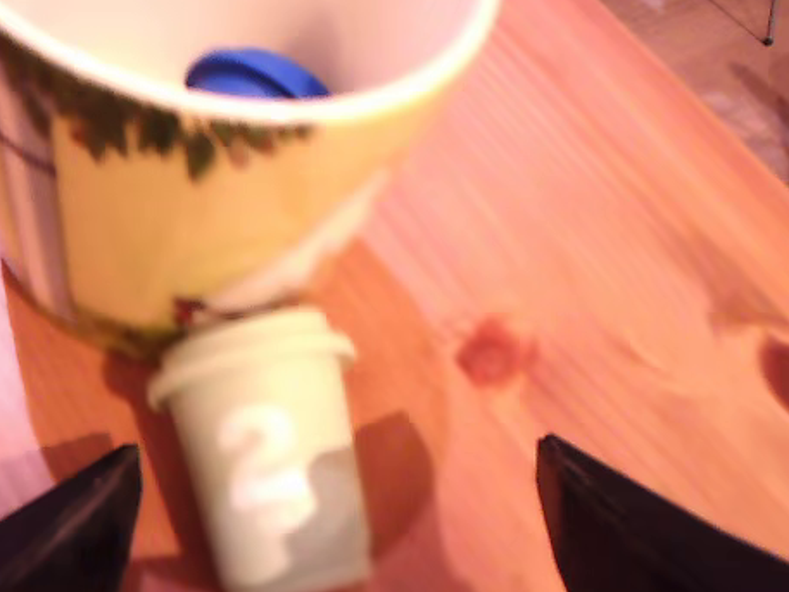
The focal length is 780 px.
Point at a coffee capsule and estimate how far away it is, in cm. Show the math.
Position in the image: (265, 468)
Opposite edges: (191, 480), (352, 436)
Size in pixels = sqrt((352 - 191)^2 + (480 - 436)^2) = 167 px
Real size ≈ 2.7 cm
Depth = focal length * real size / size in pixels = 780 * 2.7 / 167 = 12.6 cm
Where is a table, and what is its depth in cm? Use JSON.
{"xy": [646, 235], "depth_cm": 20.3}
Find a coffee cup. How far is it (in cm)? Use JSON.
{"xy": [180, 164], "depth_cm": 9.4}
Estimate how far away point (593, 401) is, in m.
0.17
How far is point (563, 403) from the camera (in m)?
0.17
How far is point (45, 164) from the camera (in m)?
0.10
